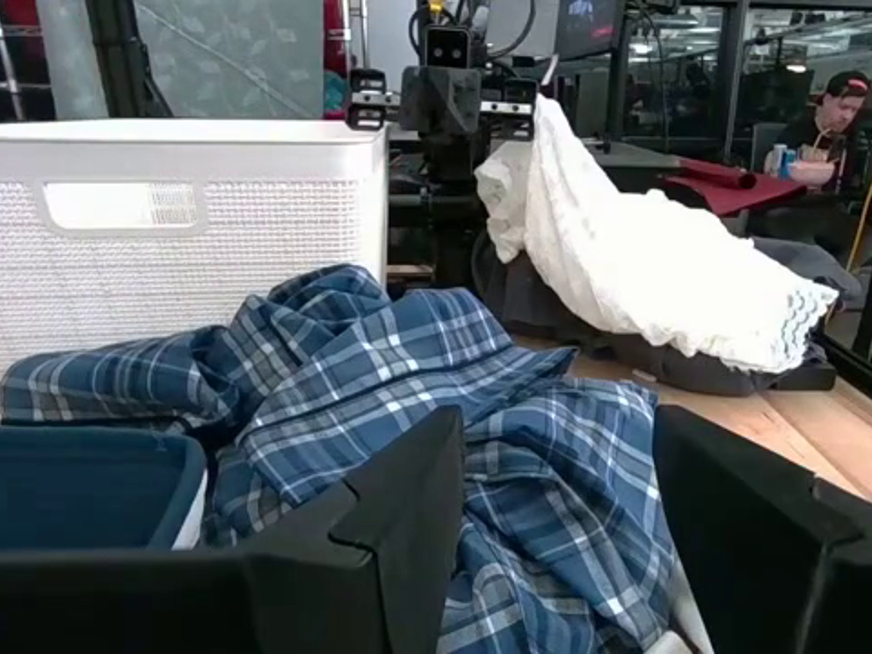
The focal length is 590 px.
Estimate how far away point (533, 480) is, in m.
0.26
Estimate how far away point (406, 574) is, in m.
0.07
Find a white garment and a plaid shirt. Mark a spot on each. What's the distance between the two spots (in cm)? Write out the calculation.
White garment: pixel (640, 260), depth ≈ 50.4 cm
Plaid shirt: pixel (302, 384), depth ≈ 27.9 cm
Gap in the image plane ≈ 22.8 cm
Depth gap = 50.4 - 27.9 = 22.5 cm
Distance = √(gap in the image plane² + depth gap²) = √(22.8² + 22.5²) = 32.0 cm
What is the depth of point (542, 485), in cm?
25.8
